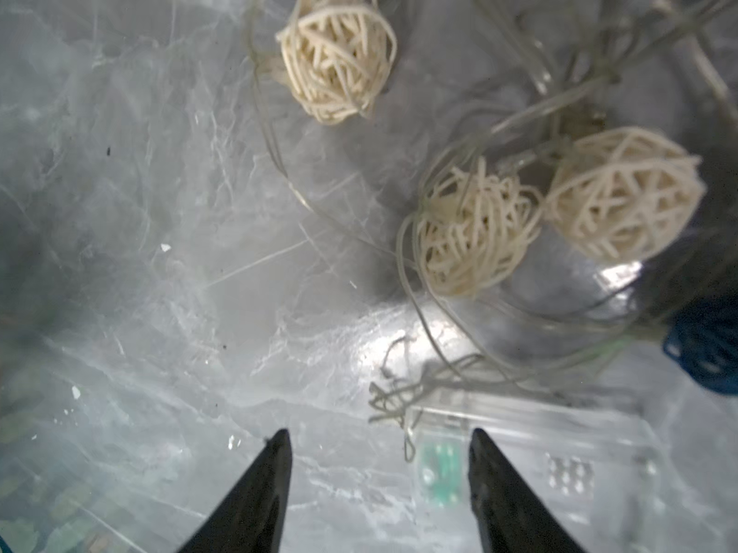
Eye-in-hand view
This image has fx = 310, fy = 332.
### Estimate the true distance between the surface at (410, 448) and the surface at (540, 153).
121 mm

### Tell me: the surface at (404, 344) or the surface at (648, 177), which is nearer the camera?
the surface at (648, 177)

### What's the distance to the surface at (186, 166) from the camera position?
133 mm

